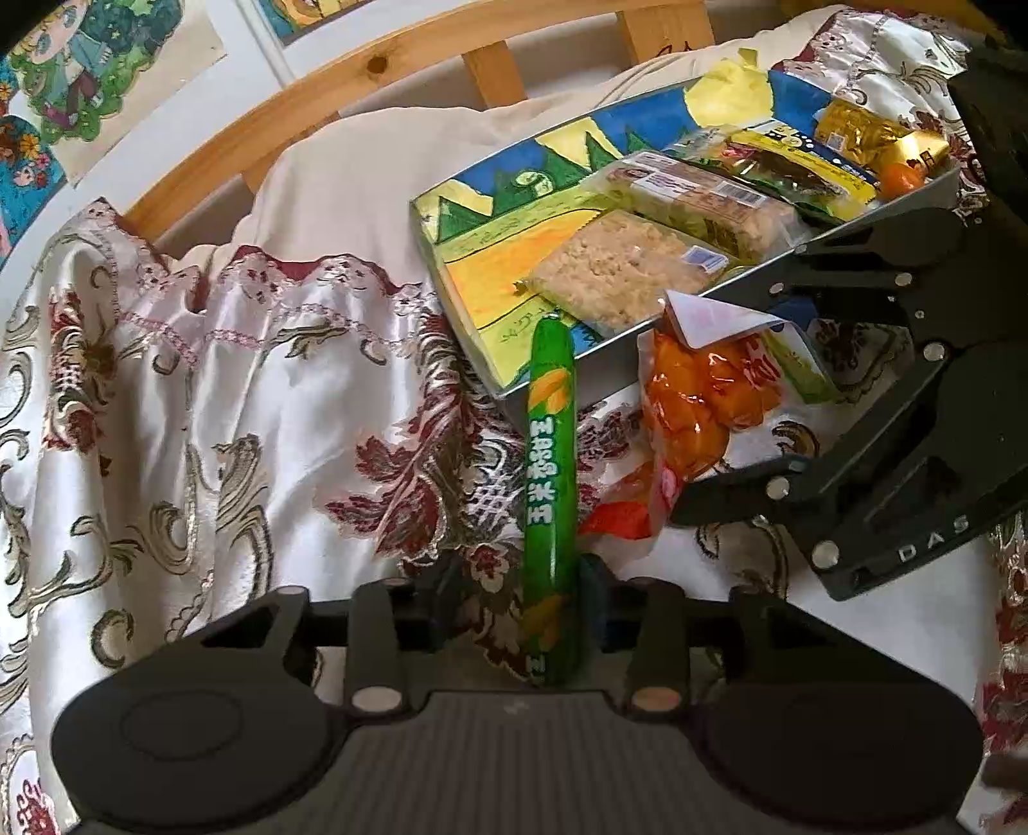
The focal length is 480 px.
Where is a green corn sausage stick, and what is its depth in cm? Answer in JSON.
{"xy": [549, 462], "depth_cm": 16.2}
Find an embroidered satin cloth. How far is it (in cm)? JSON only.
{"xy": [225, 386], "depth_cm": 24.6}
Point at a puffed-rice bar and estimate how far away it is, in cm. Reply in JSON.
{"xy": [617, 268], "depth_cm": 23.8}
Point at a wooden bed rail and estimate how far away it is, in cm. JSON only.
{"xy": [322, 103], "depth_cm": 35.6}
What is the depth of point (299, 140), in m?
0.373
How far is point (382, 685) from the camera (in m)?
0.062
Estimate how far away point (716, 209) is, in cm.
21.8
